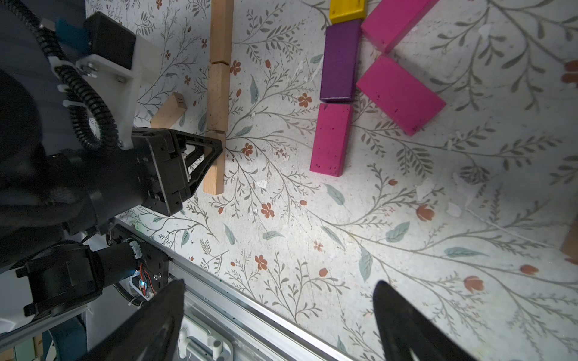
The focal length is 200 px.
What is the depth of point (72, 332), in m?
0.578
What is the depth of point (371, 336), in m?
0.194
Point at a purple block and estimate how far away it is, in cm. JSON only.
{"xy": [344, 33], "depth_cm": 17.4}
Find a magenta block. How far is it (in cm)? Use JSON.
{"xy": [398, 93], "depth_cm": 15.7}
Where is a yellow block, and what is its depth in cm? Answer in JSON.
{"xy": [344, 14], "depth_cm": 17.3}
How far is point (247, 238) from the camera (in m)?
0.263
